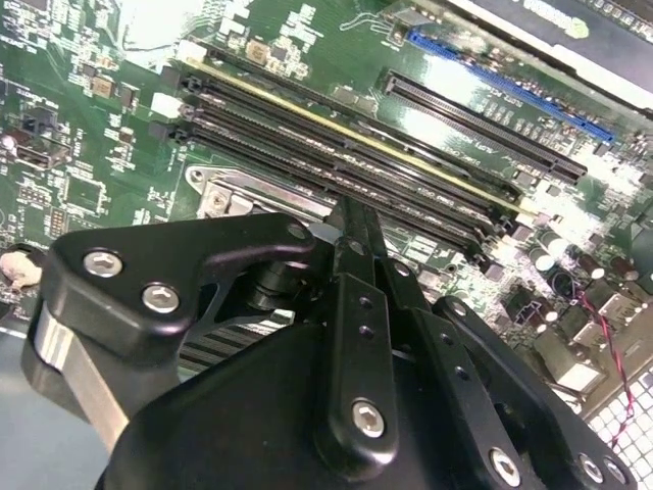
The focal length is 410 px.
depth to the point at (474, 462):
6.4 cm
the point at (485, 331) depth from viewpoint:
11.3 cm
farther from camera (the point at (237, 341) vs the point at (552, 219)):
the point at (237, 341)
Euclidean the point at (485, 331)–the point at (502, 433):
4.3 cm
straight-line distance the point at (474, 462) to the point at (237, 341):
17.0 cm
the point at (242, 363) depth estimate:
7.1 cm
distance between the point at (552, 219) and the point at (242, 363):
16.9 cm
